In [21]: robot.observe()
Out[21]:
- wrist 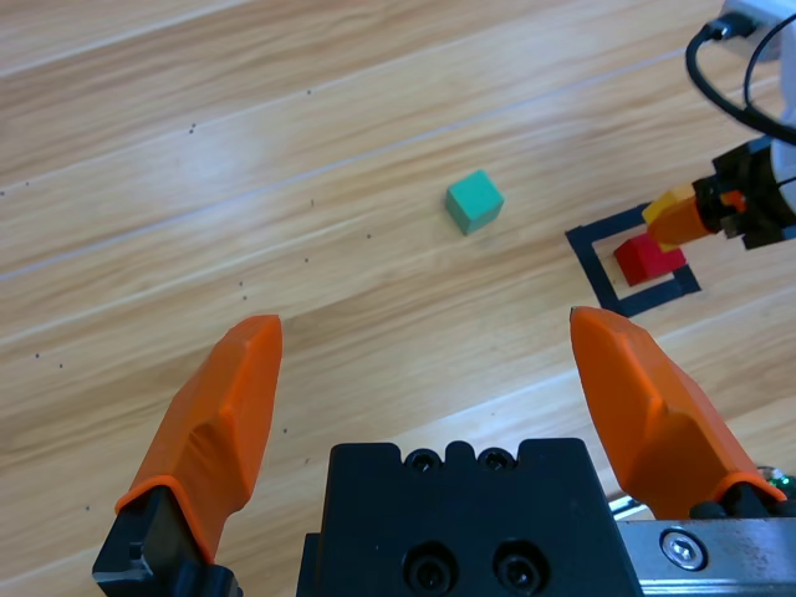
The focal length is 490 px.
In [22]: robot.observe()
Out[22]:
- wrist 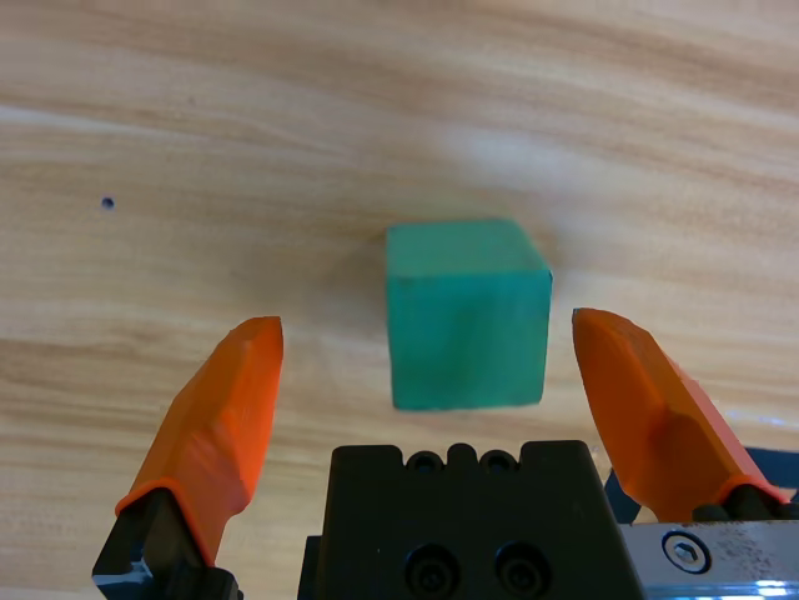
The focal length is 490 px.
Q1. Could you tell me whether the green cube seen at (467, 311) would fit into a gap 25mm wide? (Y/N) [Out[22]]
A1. N.

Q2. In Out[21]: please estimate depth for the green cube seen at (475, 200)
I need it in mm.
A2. About 462mm from the camera.

